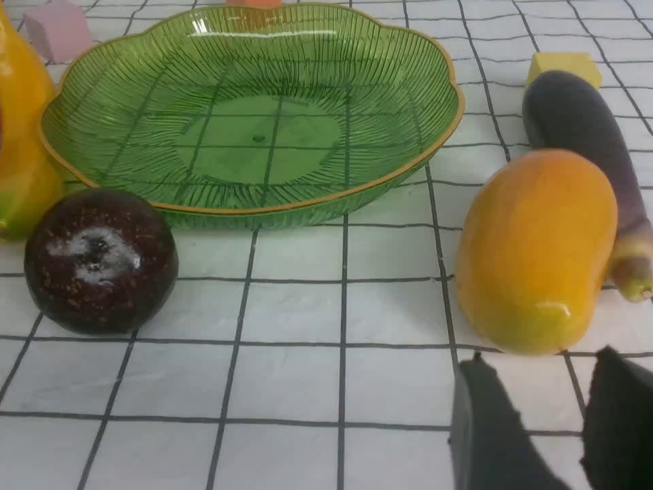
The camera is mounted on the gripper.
[request] I'm wondering how far the mango near (x=532, y=248) is from pixel (x=462, y=221). Roughly is fine.
[reply] 10 cm
[request] Does pixel (x=456, y=43) appear deeper in the image than the mango near (x=532, y=248)? True or false?
[reply] true
[request] Need the farther of pixel (x=191, y=339) and pixel (x=462, y=221) from the camera.
[reply] pixel (x=462, y=221)
[request] Depth to pixel (x=643, y=159), please. Roughly is fine.
[reply] 38 cm
